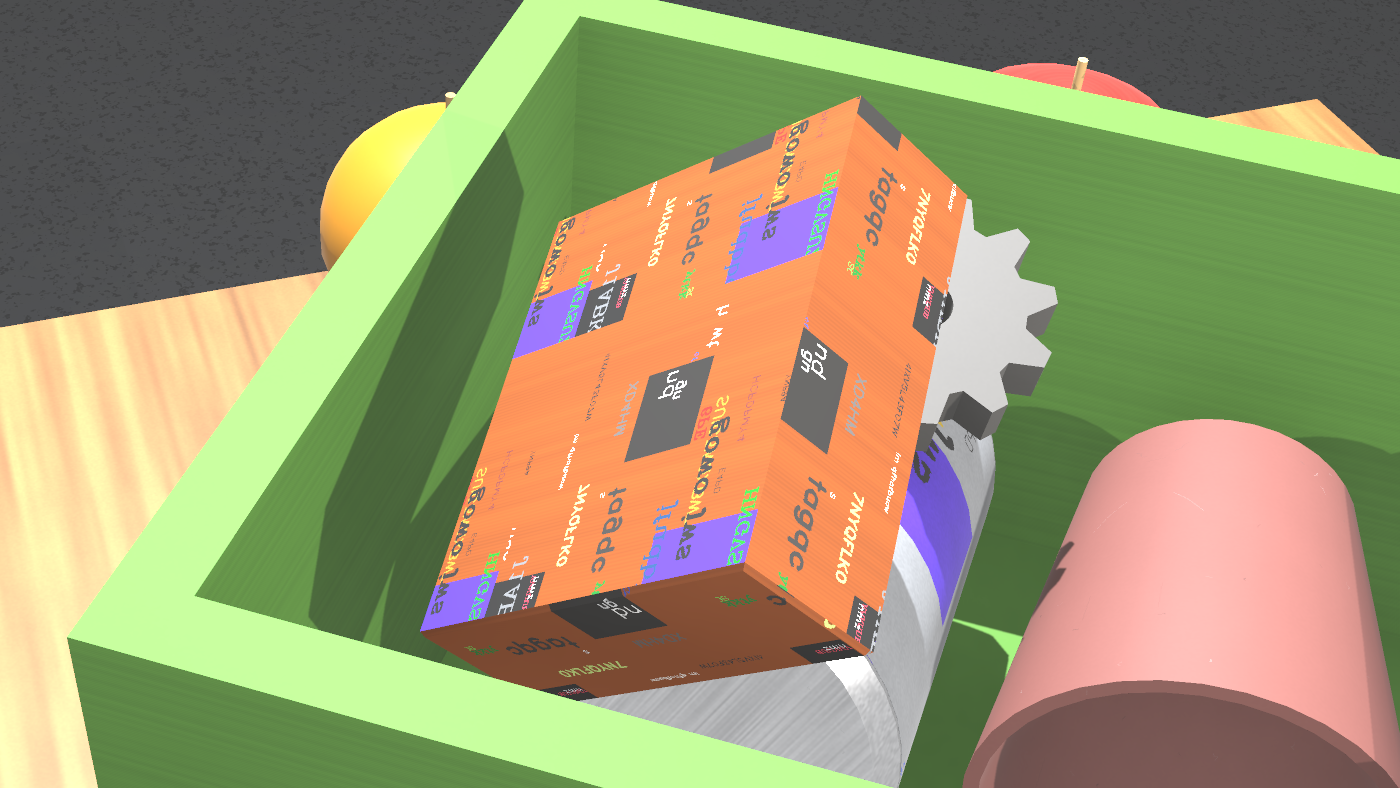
Prompt: Quick one: depth of the box @ <709, 421>?
Response: 11.0 inches

Prompt: From this vantage point, how far off is the point at <288, 600>?
Response: 12.3 inches

Prompt: Along the viewing direction, how far away is the point at <677, 773>?
Response: 10.1 inches

Prompt: Between the point at <155, 577> and the point at <625, 703>, which is at greater depth?
Response: the point at <625, 703>

Prompt: I'd like the distance from the camera to the point at <535, 774>.
Response: 10.1 inches

